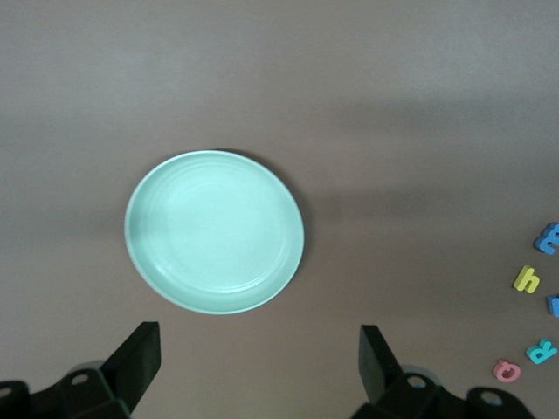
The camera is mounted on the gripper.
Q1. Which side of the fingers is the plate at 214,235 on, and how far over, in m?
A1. 0.071 m left.

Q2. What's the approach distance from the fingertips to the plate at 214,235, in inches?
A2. 9.6 in.

